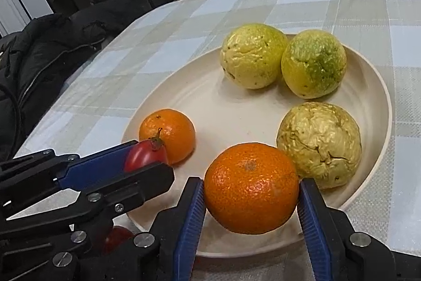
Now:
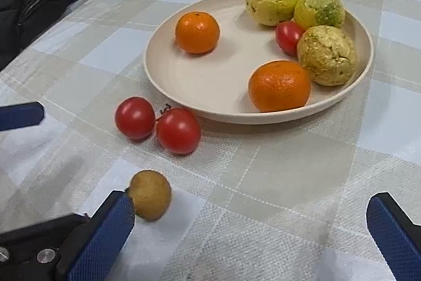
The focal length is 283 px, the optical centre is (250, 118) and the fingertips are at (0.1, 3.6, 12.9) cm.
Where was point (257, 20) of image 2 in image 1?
[241, 85]
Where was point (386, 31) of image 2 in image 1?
[400, 55]
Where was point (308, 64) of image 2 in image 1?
[294, 165]
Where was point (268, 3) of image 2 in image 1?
[246, 65]
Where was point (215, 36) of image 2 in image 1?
[190, 134]
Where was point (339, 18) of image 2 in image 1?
[339, 64]
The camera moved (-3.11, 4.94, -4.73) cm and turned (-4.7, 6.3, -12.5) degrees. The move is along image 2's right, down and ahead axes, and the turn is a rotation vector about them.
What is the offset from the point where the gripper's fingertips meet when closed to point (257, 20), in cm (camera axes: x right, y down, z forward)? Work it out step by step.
Same point in image 1: (241, 85)
Lens distortion: small
Corrected for the turn = (241, 85) rotated by (4.7, -6.3, 12.5) degrees = (220, 56)
Shift in x = 220 - 257 = -37 px
Pixels from centre = 220 - 250 = -30 px
Depth = (focal length * move right - pixels from centre * move ahead) / shift = (283 * (-3.11) - (-30) * (-4.73)) / (-37) = (-880.13 - 141.9) / (-37) = -1022.03 / (-37) = 27.6 cm
Right of the camera: about 0.7 cm
Down from the camera: about -10.0 cm
From the fingertips = (right, down, depth) - fingertips = (0.7, -10.0, 27.6) - (0.1, 3.6, 12.9) = (0.6, -13.6, 14.7) cm
Between the fingers? no
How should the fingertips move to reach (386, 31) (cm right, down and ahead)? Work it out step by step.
Same point in image 1: (400, 55)
Lens distortion: too large to triangulate
Depth by eye: about 27.8 cm
Right of the camera: about 15.0 cm
Down from the camera: about -9.7 cm
From the fingertips = (right, down, depth) - fingertips = (15.0, -9.7, 27.8) - (0.1, 3.6, 12.9) = (14.9, -13.3, 14.9) cm
Between the fingers? no
